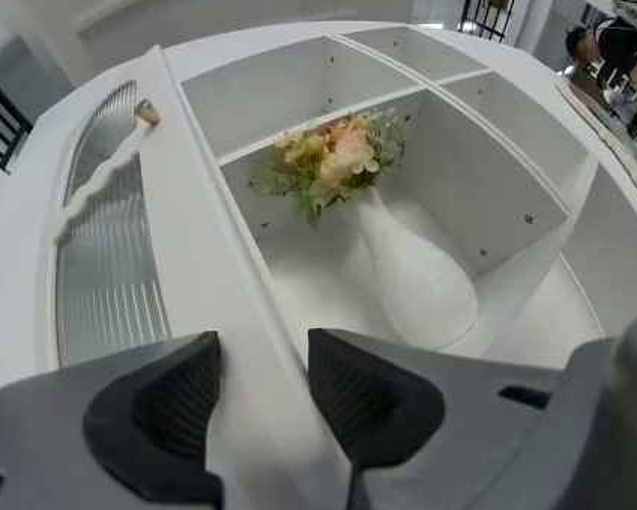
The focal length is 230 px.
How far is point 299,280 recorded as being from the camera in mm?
447

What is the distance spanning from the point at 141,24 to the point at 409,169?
4593 millimetres

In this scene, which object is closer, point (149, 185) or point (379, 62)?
point (149, 185)

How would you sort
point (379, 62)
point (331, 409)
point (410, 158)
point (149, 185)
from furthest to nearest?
1. point (410, 158)
2. point (379, 62)
3. point (149, 185)
4. point (331, 409)

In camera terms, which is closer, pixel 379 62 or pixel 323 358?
pixel 323 358

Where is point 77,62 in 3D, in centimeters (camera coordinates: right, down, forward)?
(-321.5, -264.9, 129.7)

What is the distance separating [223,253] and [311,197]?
18.5 centimetres

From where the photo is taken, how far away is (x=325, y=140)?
0.904 feet

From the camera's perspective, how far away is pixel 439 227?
0.51 meters

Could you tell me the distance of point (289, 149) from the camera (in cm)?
26.5

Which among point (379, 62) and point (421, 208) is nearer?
point (379, 62)

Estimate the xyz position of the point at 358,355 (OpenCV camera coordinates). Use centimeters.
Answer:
(1.4, 3.3, 7.5)

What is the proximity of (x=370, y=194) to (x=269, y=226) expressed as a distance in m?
0.22

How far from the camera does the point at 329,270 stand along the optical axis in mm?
460

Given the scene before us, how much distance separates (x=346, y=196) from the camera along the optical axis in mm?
285

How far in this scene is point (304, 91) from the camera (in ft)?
1.76

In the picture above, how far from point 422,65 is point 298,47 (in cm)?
38.9

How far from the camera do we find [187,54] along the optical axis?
888mm

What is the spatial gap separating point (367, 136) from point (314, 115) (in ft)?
1.51

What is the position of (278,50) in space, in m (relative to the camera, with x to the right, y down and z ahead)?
(-0.068, -0.477, 0.402)

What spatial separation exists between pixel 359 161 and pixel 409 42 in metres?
0.63

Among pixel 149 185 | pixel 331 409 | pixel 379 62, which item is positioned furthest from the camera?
pixel 379 62

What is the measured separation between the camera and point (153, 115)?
0.12 metres
